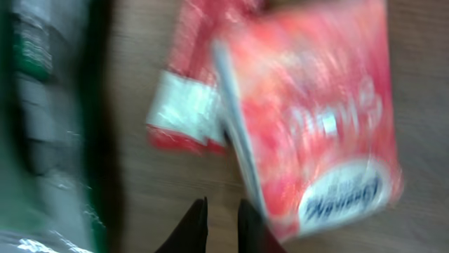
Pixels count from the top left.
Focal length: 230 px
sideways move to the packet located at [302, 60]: right by 2.5 cm
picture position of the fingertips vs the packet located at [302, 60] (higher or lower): lower
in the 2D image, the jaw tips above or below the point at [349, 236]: above
